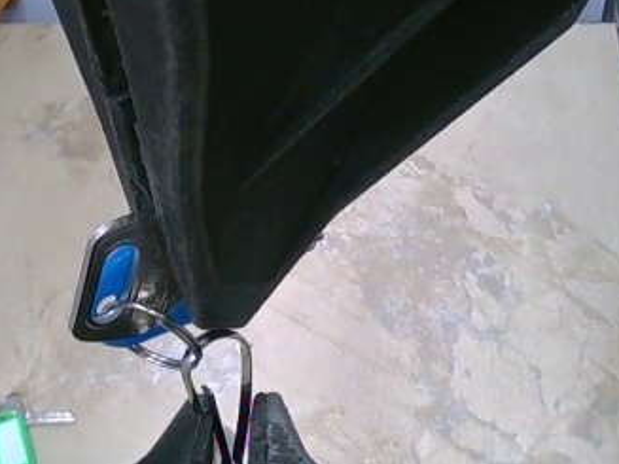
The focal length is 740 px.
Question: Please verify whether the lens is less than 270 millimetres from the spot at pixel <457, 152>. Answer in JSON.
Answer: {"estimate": false}

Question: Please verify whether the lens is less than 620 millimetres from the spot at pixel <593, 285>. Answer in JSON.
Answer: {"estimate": true}

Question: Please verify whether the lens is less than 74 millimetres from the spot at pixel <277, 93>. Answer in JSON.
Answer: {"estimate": false}

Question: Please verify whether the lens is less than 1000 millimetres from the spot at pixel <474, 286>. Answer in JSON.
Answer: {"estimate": true}

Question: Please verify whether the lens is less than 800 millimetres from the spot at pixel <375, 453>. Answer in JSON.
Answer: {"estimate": true}

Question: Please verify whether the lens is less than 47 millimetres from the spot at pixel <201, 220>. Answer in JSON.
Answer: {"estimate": false}

